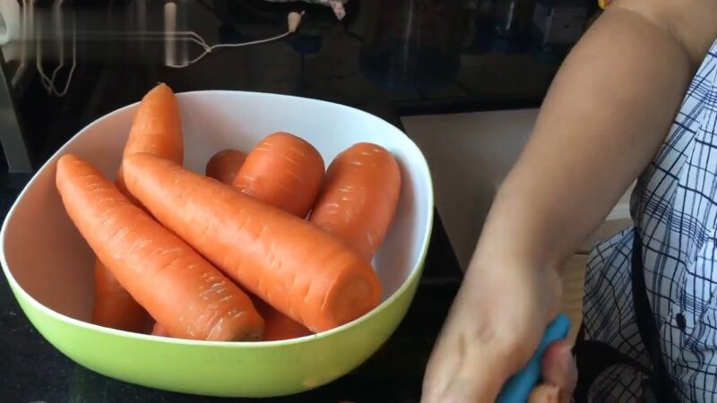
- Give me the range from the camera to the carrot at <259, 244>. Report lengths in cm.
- 73.4 cm
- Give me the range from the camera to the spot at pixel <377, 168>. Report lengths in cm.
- 80.2 cm
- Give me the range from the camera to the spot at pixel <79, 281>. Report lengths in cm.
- 79.6 cm
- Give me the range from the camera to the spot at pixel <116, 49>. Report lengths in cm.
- 107.6 cm
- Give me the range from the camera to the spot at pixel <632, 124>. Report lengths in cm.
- 83.9 cm
